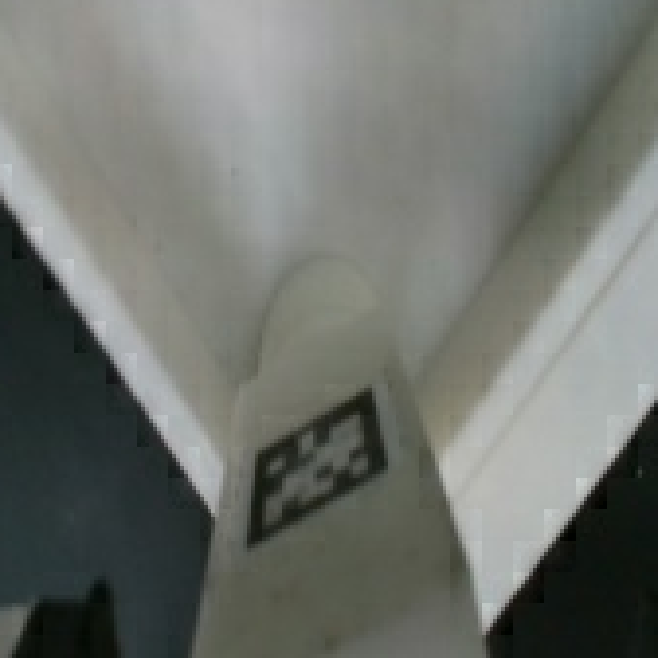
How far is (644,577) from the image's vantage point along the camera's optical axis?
0.601ft

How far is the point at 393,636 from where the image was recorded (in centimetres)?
6.5

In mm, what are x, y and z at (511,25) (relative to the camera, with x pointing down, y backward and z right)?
(-40, -146, 43)

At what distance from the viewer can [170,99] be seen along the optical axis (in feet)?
0.466

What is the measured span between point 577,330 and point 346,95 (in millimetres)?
60

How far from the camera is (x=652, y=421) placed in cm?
17.3

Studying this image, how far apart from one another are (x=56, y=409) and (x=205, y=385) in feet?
0.143

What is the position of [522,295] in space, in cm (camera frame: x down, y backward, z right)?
(-0.4, -14.2, 4.5)

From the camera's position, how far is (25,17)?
136 mm

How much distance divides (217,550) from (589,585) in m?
0.135

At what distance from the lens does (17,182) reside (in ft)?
0.382

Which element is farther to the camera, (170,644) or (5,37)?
(170,644)

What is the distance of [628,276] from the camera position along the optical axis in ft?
0.438

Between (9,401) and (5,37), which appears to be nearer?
(5,37)

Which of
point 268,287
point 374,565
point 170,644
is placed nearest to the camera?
point 374,565

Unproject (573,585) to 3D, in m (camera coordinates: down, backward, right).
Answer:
(0.042, -0.181, 0.071)

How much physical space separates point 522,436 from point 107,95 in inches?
4.06

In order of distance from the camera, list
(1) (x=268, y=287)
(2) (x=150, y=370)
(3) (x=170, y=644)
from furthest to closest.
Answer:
(3) (x=170, y=644), (1) (x=268, y=287), (2) (x=150, y=370)

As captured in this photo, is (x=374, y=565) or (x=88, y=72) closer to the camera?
(x=374, y=565)

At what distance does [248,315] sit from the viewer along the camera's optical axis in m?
0.154

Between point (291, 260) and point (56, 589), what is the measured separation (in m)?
0.082

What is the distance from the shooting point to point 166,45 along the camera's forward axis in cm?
14.0
